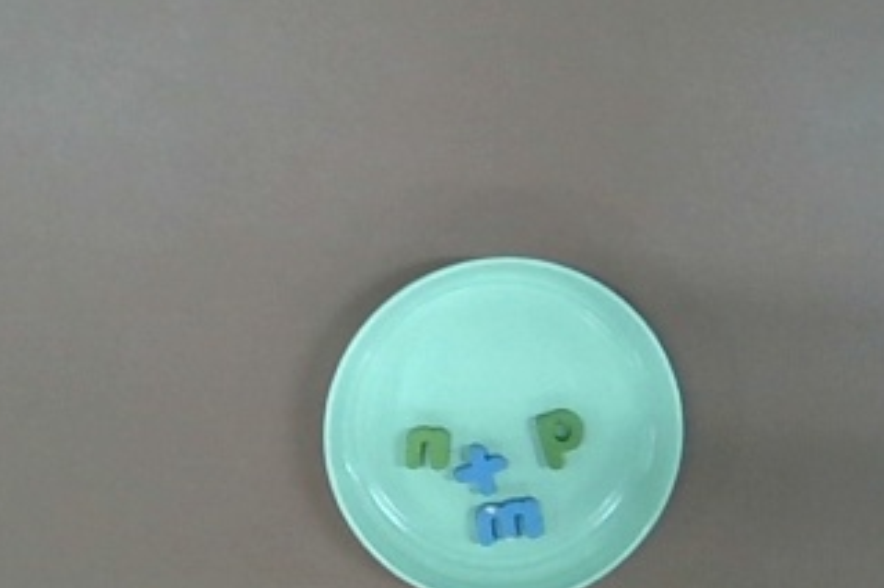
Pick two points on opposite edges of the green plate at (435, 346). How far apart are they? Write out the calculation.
Actual size ≈ 20.1 cm
Edge pixels: (324, 433), (683, 433)
Size in the image = 683 − 324 = 359 px
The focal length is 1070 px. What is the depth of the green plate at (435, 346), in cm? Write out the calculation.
Distance = focal length × actual size ÷ size in the image = 1070 × 20.1 ÷ 359 = 59.9 cm
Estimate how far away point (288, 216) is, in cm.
60.4
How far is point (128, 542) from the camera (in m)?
0.63
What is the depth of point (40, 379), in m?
0.61
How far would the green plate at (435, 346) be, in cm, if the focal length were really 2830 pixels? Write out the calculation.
Distance = focal length × actual size ÷ size in the image = 2830 × 20.1 ÷ 359 = 158.4 cm
